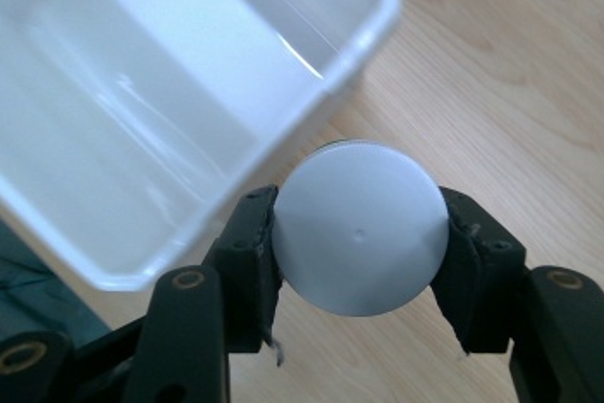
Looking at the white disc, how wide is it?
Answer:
4.0 cm.
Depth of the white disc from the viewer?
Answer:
8.5 cm.
